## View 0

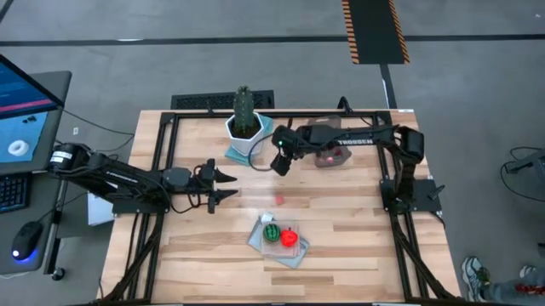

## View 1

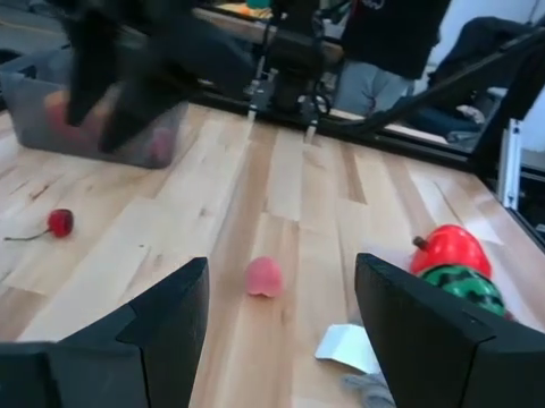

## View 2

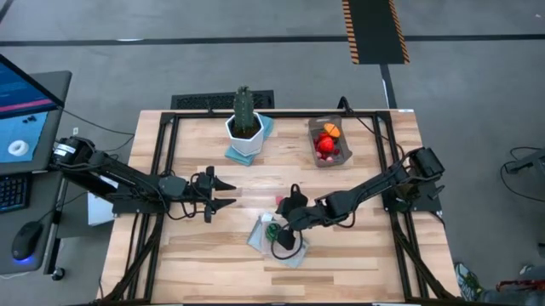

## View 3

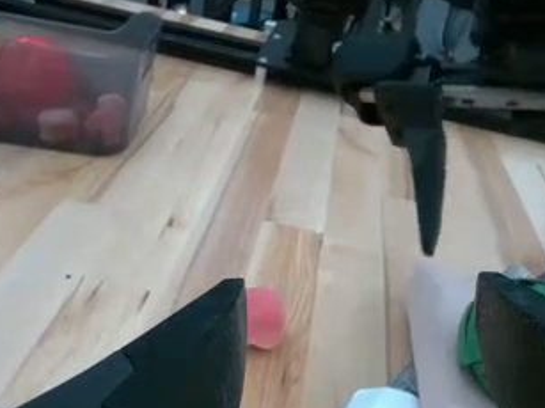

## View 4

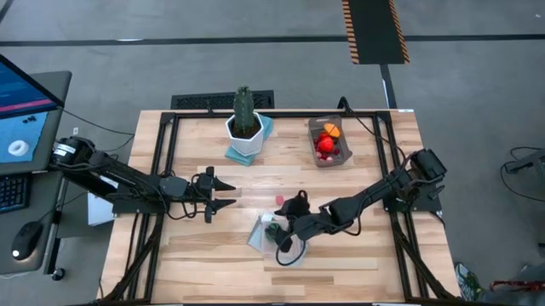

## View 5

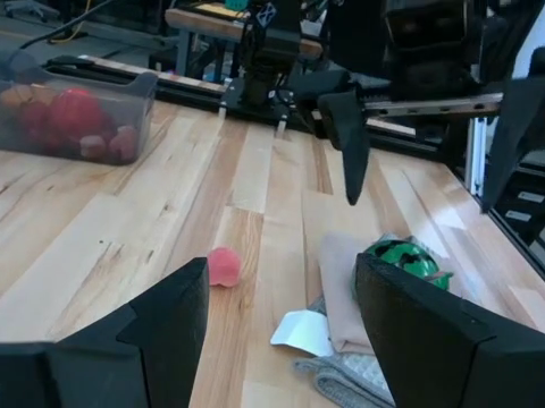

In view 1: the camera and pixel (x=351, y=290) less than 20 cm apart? No.
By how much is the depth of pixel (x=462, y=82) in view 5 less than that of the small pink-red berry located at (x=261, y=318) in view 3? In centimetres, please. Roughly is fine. 5 cm.
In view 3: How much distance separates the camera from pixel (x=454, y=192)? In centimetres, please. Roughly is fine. 51 cm.
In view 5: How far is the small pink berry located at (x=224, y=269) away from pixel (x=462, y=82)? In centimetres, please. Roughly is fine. 21 cm.
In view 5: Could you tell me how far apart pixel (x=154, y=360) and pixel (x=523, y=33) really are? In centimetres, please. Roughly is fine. 72 cm.
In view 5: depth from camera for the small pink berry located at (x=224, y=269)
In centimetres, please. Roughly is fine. 29 cm.
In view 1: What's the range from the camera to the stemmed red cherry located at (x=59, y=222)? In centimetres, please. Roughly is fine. 29 cm.
